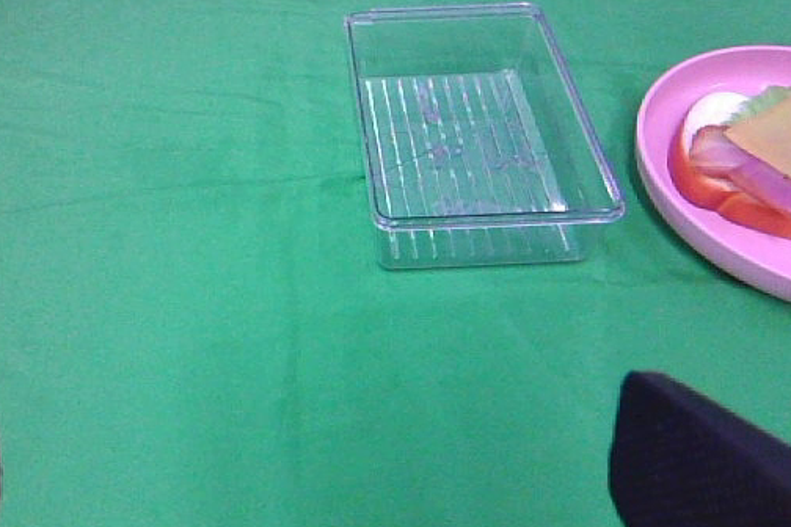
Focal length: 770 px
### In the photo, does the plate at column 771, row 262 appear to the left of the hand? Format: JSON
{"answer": false}

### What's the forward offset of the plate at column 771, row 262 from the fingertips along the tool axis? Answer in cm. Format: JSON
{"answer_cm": 29.8}

